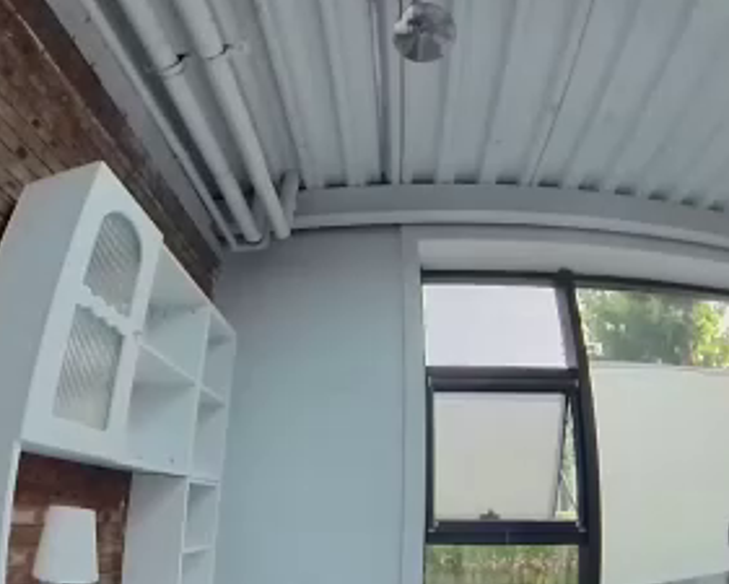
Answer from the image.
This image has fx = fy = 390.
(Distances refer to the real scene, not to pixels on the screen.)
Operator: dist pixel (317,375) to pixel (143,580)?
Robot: approximately 120.8 cm
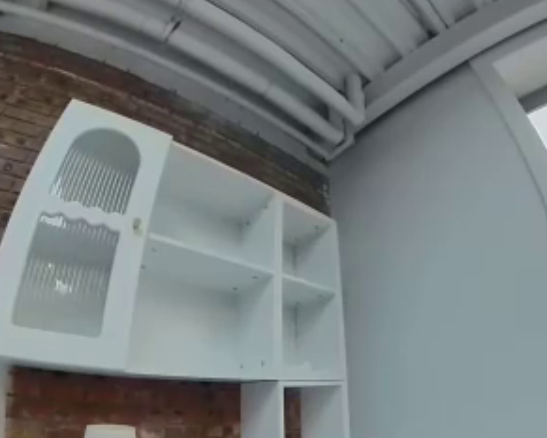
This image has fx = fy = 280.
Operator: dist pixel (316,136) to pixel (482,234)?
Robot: approximately 107.5 cm
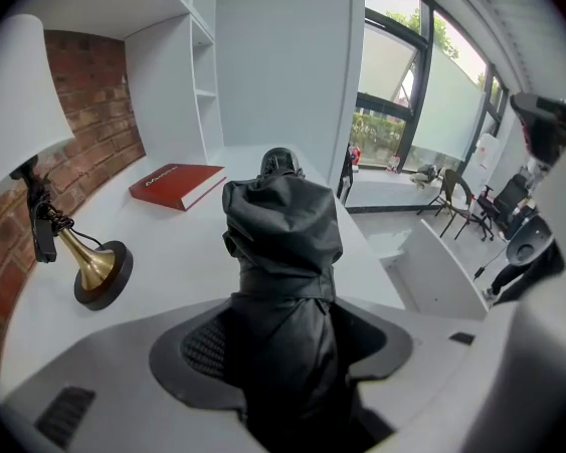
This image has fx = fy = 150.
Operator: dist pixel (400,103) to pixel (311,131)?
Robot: approximately 131.6 cm
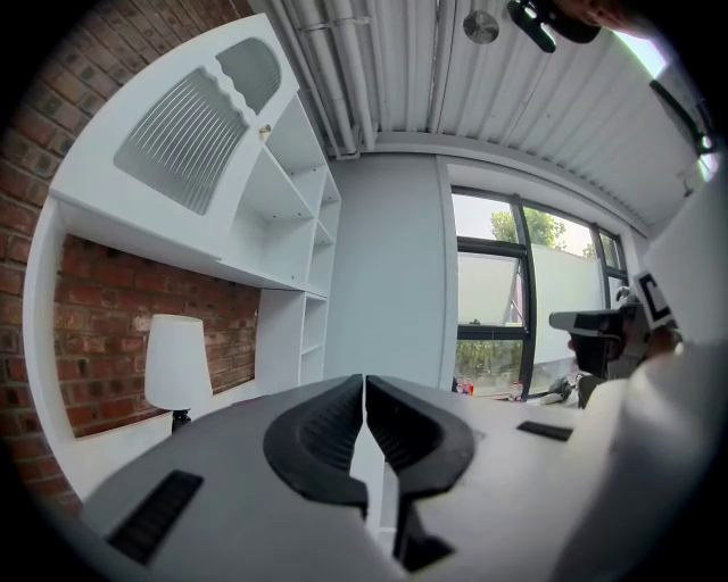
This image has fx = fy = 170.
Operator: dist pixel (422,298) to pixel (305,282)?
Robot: approximately 84.1 cm
